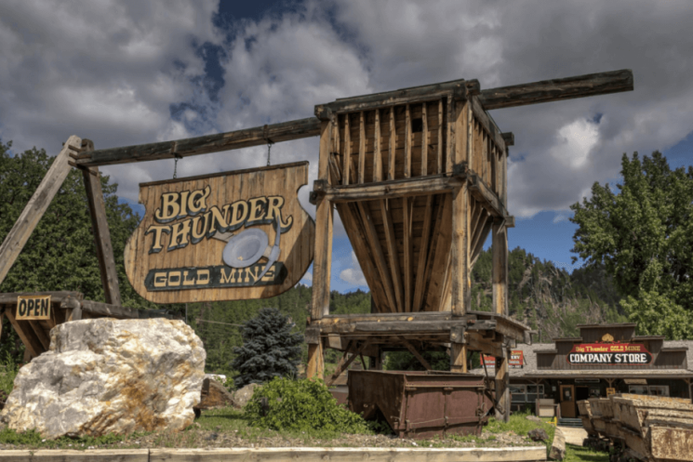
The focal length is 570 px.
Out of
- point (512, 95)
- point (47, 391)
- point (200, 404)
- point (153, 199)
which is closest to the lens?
point (47, 391)

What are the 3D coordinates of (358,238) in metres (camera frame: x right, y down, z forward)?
(0.34, 0.21, 16.26)

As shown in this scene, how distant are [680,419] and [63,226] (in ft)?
113

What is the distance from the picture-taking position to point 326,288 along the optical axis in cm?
1409

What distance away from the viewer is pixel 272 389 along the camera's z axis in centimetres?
1116

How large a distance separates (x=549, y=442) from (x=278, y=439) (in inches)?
237

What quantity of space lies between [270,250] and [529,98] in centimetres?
745

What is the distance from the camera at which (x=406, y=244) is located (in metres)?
15.6

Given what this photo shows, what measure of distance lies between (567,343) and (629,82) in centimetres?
2342

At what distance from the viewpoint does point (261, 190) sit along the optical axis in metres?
15.5

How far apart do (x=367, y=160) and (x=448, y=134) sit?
2278mm

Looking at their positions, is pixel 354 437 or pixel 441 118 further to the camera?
pixel 441 118

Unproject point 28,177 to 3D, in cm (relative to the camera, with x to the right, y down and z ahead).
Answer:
(-2047, -347, 3690)

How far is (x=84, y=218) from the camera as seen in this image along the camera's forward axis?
120 ft

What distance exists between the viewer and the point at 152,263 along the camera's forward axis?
16.3 metres

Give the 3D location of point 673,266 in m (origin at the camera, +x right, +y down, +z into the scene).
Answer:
(24.02, 2.59, 41.94)

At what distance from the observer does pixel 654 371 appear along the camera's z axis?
30.1 meters

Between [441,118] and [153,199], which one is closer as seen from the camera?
[441,118]

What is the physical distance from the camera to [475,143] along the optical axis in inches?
593

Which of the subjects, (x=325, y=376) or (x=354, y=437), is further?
(x=325, y=376)

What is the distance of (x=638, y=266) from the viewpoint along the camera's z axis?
4275 cm

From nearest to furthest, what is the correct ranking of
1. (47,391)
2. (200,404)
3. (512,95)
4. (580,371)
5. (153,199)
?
(47,391) → (200,404) → (512,95) → (153,199) → (580,371)

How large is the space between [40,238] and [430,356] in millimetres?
24380
